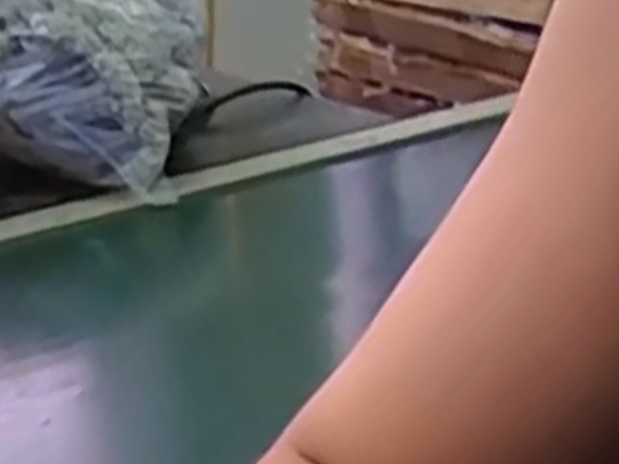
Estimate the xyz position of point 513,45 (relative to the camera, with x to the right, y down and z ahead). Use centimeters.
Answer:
(21.2, -19.6, 131.5)

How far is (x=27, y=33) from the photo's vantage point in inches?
37.16

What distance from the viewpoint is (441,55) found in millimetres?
1375

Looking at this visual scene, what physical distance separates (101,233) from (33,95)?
0.396 ft

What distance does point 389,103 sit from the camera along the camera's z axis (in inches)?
55.87

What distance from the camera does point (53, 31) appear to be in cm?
94.4

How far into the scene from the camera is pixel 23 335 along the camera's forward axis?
954 millimetres

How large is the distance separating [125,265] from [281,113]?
0.309 meters

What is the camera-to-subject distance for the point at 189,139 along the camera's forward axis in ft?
3.664

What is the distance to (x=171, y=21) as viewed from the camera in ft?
3.278

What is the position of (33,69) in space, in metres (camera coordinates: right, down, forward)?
(-0.214, -0.127, 0.938)

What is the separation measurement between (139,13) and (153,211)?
0.559 ft

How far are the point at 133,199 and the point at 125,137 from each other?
50 mm

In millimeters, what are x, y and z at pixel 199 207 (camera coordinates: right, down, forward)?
(-88, -20, 968)

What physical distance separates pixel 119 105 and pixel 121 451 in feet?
1.547

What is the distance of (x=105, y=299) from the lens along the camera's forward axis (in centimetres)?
98.9

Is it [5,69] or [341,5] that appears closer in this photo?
[5,69]

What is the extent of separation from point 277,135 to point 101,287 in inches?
9.20

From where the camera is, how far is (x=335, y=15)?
1.454 metres

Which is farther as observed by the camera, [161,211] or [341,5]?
[341,5]
